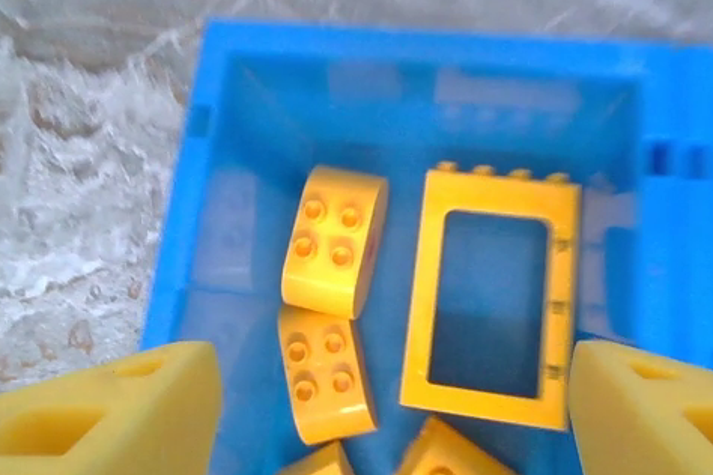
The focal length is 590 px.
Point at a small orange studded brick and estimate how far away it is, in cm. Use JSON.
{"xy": [333, 406], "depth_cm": 24.5}
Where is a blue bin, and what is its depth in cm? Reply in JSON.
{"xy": [710, 158], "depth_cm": 16.7}
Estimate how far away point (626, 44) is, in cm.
17.9
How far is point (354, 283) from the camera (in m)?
0.239
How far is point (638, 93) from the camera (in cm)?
17.6
